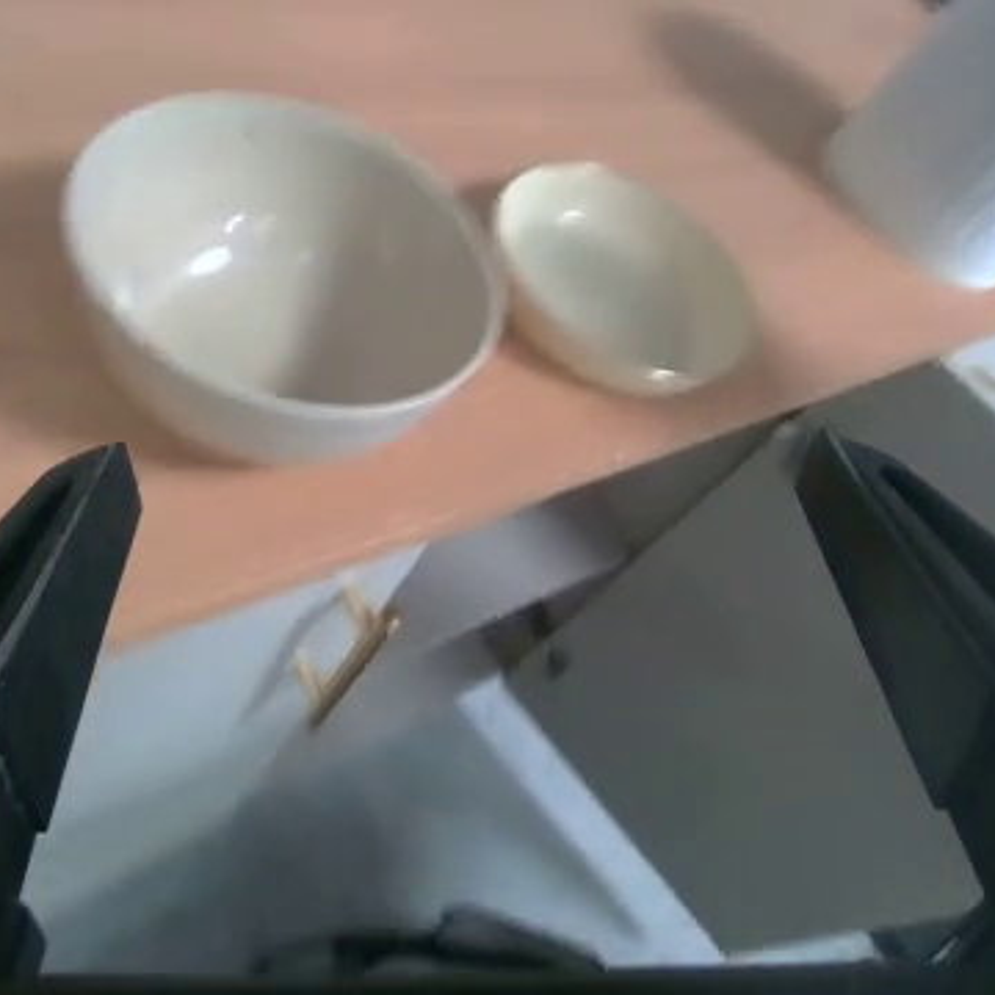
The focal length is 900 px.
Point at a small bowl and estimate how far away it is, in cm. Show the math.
Position in the image: (634, 302)
Edge pixels: (504, 188), (720, 374)
Span in the image = sqrt((720 - 504)^2 + (374 - 188)^2) = 285 px
Actual span: about 13.4 cm
Distance from the camera = focal length * actual span / span in the image = 900 * 13.4 / 285 = 42.3 cm
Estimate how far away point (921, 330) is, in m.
0.541
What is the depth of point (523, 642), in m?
1.016
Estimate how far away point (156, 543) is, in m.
0.272
